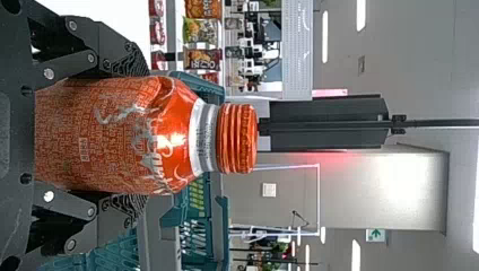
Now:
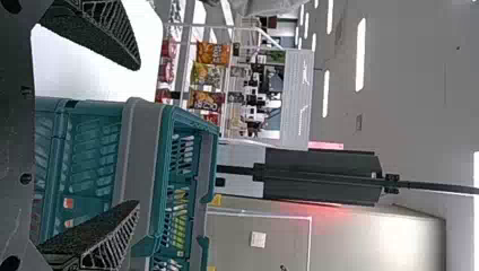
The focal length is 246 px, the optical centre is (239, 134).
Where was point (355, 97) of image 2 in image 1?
[356, 38]
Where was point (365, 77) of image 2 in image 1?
[367, 13]
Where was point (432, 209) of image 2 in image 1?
[436, 144]
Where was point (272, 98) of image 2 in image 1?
[269, 48]
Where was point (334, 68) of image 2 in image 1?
[333, 8]
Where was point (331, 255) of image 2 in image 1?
[339, 197]
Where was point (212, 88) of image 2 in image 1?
[207, 45]
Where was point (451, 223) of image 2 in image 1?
[455, 155]
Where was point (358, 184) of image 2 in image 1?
[365, 128]
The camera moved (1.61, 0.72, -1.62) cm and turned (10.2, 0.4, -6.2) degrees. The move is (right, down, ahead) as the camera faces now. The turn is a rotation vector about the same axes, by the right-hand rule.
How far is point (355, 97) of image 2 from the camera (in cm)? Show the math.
In image 1: (356, 38)
Lens distortion: small
With the camera's turn undone = (356, 38) rotated by (-10.2, -0.4, 6.2) degrees = (355, 98)
Shift in y = 98 - 97 = 1 px, too small to triangulate
Depth by eye: about 424.9 cm
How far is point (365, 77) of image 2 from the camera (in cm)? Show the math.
In image 1: (367, 13)
Lens distortion: small
With the camera's turn undone = (367, 13) rotated by (-10.2, -0.4, 6.2) degrees = (366, 77)
Shift in x = 366 - 365 = 1 px, too small to triangulate
Depth by eye: about 396.2 cm
